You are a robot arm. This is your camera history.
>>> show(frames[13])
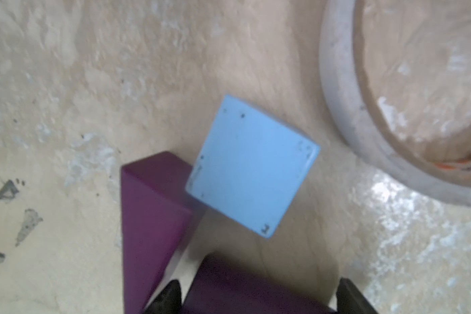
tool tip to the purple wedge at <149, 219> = 5.5 cm
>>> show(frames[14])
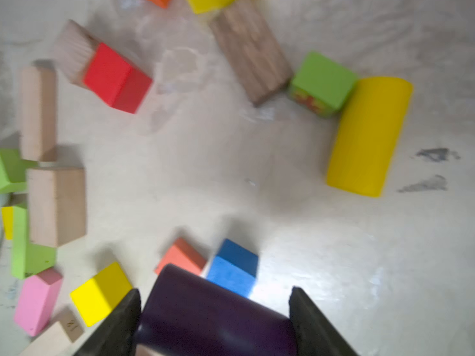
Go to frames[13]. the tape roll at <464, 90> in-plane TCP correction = right 7.1 cm, up 7.5 cm
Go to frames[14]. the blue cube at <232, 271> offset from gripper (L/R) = right 1.0 cm
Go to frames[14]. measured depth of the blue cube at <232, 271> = 14.0 cm
